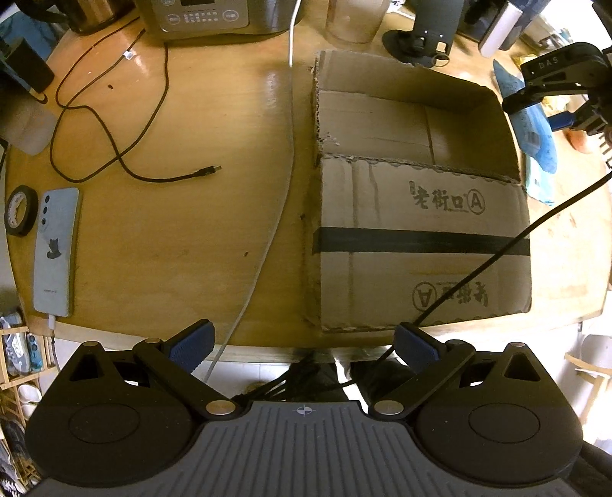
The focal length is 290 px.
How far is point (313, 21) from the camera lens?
31.5 cm

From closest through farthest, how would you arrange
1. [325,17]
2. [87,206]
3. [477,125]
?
[87,206], [477,125], [325,17]

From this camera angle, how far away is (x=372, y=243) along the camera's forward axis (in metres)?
0.201

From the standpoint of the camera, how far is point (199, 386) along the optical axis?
0.222ft

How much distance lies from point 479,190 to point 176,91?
35.4 centimetres

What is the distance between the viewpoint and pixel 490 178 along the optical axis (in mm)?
220

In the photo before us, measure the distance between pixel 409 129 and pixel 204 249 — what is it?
0.271m

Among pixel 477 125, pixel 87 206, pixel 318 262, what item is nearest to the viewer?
pixel 318 262

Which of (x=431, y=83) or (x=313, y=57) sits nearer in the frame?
(x=431, y=83)

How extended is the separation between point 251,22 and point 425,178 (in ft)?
0.849

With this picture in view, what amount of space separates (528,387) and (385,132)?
0.306 metres

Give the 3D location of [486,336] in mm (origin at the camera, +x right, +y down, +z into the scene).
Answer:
(231, 100, 295)

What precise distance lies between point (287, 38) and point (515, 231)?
1.212 feet

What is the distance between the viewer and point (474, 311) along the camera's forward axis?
20.6 centimetres

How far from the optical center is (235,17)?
8.88 inches

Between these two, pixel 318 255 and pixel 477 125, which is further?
pixel 477 125

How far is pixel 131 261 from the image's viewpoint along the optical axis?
0.861 ft

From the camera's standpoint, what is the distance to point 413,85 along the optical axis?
10.64 inches

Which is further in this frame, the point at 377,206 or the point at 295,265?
the point at 295,265

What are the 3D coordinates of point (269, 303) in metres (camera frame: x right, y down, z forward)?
(-0.032, 0.045, 0.273)

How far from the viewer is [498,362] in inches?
2.74

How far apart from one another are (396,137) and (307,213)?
0.485ft

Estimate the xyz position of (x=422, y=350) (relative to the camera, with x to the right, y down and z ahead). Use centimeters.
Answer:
(4.8, 3.7, 10.4)
